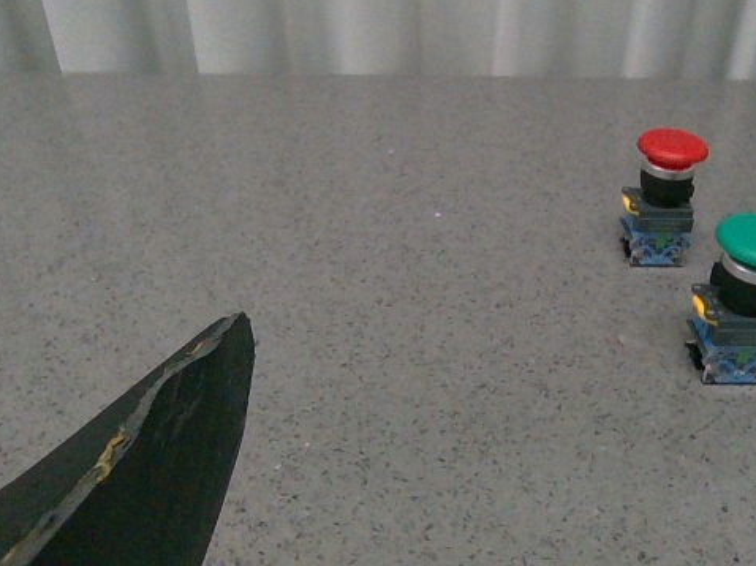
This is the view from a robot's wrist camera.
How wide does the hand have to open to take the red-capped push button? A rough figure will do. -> Roughly 0.04 m
